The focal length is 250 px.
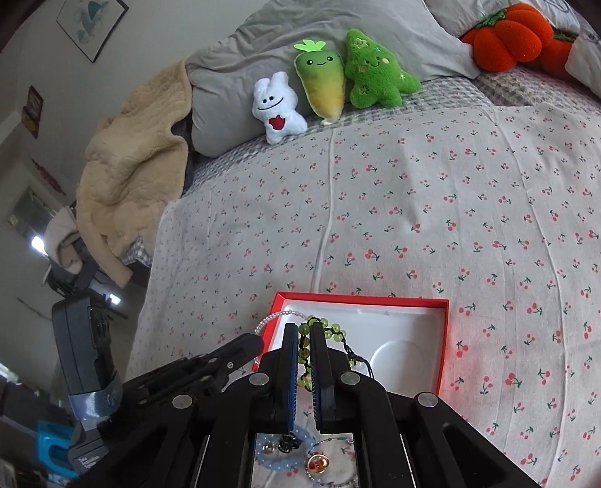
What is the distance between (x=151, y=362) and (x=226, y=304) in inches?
9.04

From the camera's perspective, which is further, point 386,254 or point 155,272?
point 155,272

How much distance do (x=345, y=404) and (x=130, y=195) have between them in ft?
3.662

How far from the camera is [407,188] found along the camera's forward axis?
0.312 m

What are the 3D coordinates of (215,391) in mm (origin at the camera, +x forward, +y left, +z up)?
(126, 53, -89)

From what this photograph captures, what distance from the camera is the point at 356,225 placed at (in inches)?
13.23

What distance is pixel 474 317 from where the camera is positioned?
0.643ft

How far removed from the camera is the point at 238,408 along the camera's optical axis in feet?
0.201

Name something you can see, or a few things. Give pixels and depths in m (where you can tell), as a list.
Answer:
- beige quilted blanket (133, 156): 0.706 m
- grey pillow (262, 31)

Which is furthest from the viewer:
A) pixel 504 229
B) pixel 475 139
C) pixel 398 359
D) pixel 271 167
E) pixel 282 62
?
pixel 282 62

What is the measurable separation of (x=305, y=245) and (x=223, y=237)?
21.4 cm

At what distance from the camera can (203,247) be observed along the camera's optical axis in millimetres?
535

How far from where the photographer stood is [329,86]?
48.0 cm

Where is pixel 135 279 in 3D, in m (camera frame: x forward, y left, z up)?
(1.130, 0.900, -0.174)

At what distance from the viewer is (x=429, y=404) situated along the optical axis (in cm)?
5.7

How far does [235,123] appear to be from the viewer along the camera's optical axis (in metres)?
0.661

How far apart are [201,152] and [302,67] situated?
1.594ft

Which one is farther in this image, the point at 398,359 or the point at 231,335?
the point at 231,335
